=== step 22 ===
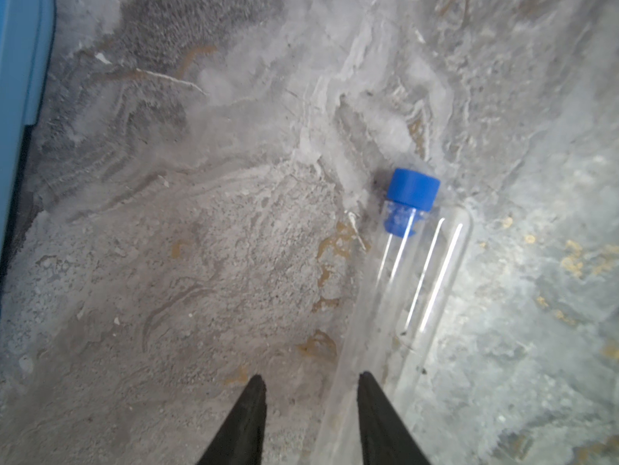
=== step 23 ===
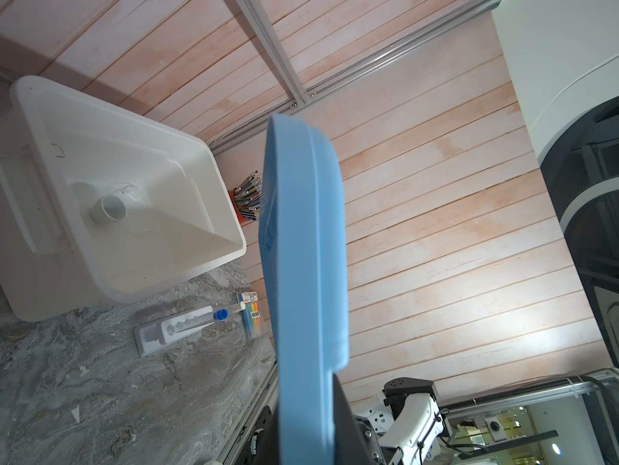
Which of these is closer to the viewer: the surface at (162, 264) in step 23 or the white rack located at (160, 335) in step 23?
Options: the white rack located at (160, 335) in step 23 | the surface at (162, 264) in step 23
the white rack located at (160, 335) in step 23
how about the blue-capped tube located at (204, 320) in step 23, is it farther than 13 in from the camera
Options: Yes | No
Yes
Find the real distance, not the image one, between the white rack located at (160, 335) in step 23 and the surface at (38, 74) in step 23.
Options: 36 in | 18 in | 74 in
18 in
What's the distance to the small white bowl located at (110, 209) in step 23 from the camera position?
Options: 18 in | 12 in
18 in
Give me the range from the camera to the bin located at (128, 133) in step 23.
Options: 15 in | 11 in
15 in
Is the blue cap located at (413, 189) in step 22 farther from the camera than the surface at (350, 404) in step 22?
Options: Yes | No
No
